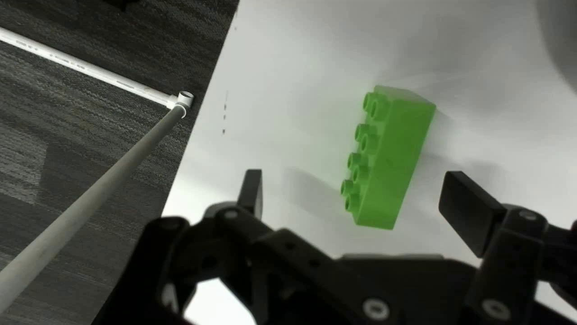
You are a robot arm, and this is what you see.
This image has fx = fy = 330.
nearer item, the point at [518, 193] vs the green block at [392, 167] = the green block at [392, 167]
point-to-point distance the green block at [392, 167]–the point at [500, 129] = 77 mm
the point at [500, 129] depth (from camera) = 180 mm
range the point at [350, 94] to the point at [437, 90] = 45 mm
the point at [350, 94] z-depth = 174 mm
